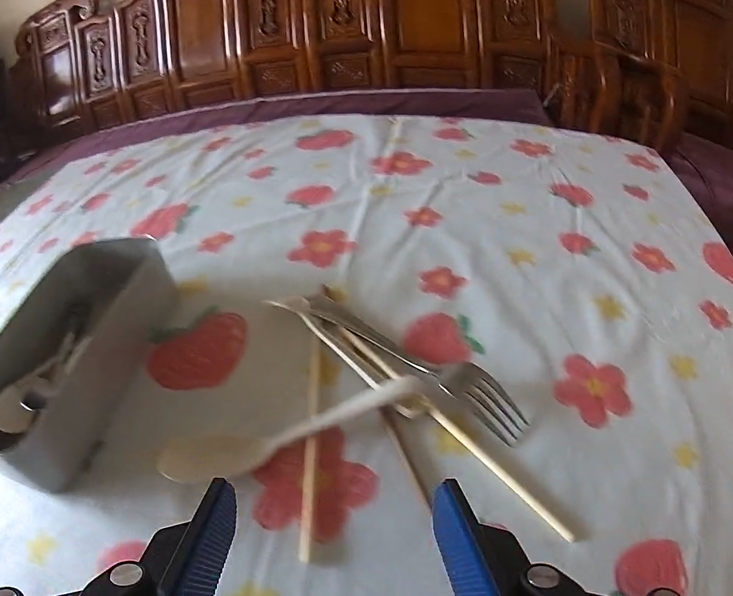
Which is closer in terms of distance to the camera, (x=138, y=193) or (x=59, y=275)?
(x=59, y=275)

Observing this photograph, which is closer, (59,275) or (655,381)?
(655,381)

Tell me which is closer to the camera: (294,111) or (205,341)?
(205,341)

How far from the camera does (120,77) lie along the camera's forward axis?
1293 millimetres

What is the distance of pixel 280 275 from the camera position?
357mm

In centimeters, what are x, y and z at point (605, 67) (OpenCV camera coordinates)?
(38.7, -39.4, 57.2)

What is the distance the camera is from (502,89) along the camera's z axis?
1109mm

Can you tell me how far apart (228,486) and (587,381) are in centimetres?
23.3

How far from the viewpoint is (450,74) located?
1.125 m

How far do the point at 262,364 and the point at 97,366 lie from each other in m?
0.113

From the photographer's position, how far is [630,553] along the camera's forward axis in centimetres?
17.0

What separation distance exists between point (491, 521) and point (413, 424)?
0.072 meters

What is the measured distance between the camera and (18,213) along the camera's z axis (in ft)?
2.030

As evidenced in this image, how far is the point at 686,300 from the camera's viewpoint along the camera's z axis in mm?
307

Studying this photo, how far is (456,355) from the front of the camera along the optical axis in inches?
11.01

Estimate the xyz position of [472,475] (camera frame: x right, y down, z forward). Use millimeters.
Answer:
(58, 92, 216)

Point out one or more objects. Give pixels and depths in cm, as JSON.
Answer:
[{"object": "shiny steel fork", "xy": [480, 391], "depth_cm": 24.0}]

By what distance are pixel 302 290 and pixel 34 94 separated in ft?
6.359
